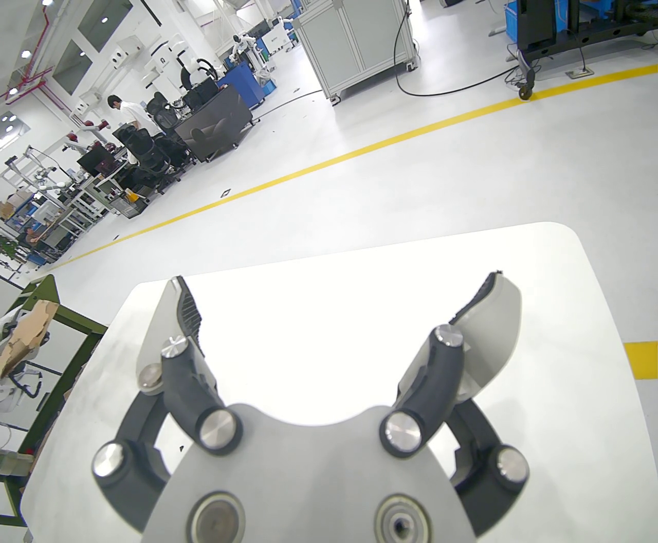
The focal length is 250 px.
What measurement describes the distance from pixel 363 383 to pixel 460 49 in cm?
307.8

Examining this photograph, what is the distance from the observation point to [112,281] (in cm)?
224.9

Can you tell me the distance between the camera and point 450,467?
7.59 inches

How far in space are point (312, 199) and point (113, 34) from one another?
6188mm

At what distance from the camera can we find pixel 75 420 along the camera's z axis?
475mm

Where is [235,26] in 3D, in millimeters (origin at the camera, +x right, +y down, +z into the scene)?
(-1946, -5013, 4969)

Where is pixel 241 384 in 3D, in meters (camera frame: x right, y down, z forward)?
(-0.125, 0.189, 0.358)

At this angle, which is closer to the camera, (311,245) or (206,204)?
(311,245)

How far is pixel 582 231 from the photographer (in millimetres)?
795

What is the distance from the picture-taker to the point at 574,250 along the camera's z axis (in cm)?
25.0

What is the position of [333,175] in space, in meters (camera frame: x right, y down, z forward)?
(0.058, -0.592, 1.749)

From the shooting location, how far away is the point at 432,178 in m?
1.300

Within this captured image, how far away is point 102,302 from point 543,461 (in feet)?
9.559

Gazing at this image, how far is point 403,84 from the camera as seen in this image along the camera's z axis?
2.158m

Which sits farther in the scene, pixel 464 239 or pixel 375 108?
pixel 375 108

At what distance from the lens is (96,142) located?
284.5 cm

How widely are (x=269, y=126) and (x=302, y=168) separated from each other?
59.61 inches

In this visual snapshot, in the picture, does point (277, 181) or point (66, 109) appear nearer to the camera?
point (277, 181)

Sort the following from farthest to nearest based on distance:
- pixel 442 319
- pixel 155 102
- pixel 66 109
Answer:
pixel 66 109, pixel 155 102, pixel 442 319

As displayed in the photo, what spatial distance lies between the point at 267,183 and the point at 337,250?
115.7 centimetres

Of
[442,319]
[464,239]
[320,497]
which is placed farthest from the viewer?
[464,239]

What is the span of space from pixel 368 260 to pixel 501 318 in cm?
30.5

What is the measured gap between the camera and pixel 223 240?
183.2cm
